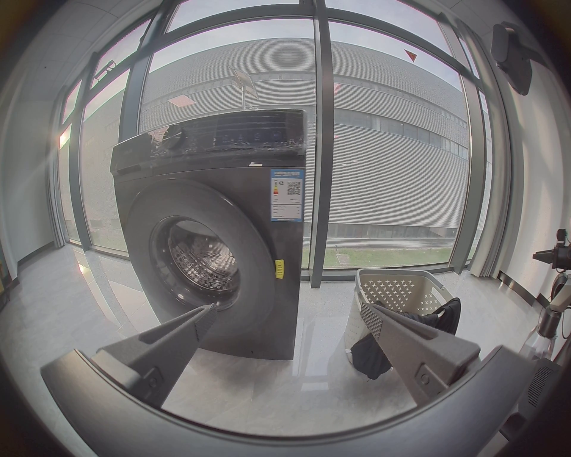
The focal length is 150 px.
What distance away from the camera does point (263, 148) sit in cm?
27.4

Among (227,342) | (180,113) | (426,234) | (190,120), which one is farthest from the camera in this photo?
(426,234)

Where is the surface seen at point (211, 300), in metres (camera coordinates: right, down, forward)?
(-0.237, 0.232, 0.441)

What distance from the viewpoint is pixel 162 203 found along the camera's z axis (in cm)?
30.5

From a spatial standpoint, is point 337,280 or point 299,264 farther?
point 337,280

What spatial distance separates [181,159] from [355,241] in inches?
42.56

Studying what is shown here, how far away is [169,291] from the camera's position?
0.415 meters

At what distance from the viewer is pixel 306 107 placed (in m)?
0.784

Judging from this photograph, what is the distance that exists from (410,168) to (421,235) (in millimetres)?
551

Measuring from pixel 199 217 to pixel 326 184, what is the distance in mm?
654

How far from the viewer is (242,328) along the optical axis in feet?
1.282

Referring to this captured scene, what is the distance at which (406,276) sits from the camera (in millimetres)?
551

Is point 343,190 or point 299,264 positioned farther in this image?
point 343,190

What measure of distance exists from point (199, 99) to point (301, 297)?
1.463m

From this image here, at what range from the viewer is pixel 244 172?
11.67 inches

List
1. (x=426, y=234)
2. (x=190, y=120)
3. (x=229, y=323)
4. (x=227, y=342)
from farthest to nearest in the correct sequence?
(x=426, y=234)
(x=227, y=342)
(x=229, y=323)
(x=190, y=120)

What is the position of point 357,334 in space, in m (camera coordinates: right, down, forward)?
(0.259, 0.380, 0.452)

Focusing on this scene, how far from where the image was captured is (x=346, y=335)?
57.5cm

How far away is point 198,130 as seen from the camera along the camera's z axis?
27.0cm

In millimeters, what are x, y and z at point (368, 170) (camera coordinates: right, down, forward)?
(537, -375, 888)

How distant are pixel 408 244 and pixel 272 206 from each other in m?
1.254

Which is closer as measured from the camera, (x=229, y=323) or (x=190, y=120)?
(x=190, y=120)

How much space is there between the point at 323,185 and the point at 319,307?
0.683m
